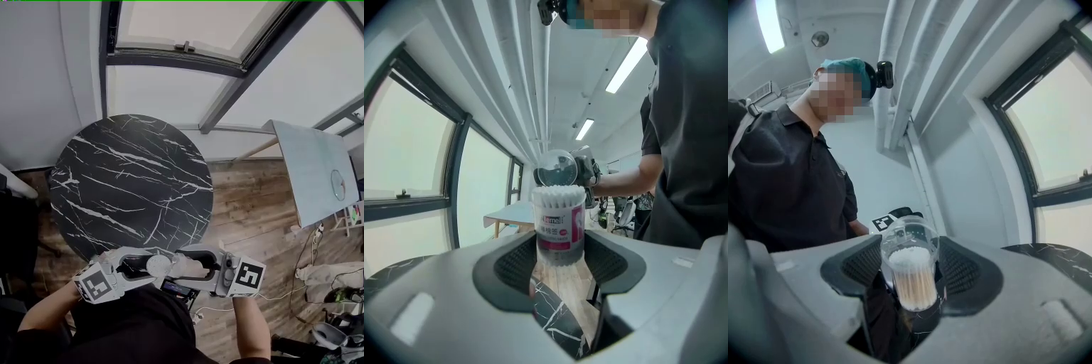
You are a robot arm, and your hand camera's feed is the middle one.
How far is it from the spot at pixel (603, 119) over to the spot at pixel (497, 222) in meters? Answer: 3.85 m.
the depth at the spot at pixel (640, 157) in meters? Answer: 2.49 m.
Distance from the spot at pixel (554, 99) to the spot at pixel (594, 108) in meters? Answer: 1.17 m.
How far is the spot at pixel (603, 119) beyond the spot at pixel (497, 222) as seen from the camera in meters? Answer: 1.68 m.
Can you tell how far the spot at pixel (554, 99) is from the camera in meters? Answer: 2.25 m.
